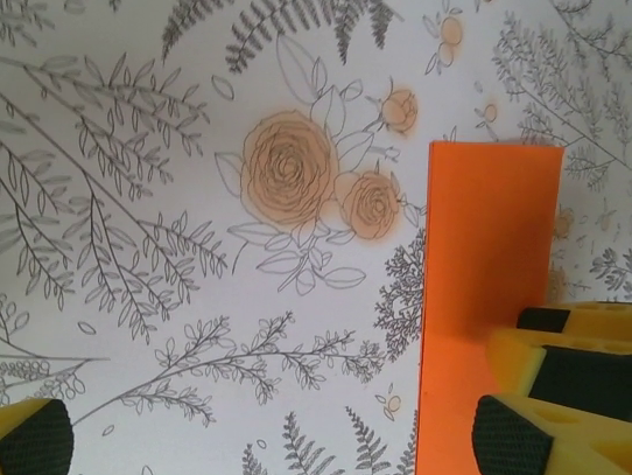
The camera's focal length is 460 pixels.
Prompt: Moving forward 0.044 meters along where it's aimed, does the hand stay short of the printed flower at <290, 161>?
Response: yes

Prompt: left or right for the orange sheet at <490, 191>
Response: right

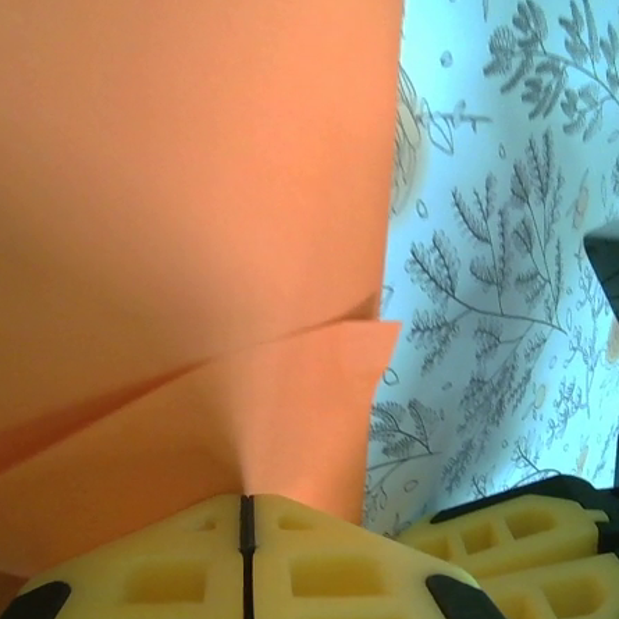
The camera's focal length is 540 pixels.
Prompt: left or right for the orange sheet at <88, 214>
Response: left

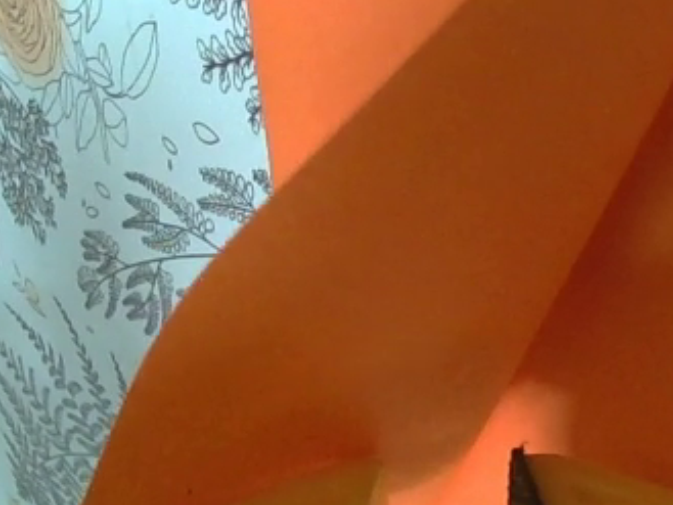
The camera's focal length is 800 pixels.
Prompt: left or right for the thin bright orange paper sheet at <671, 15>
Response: right

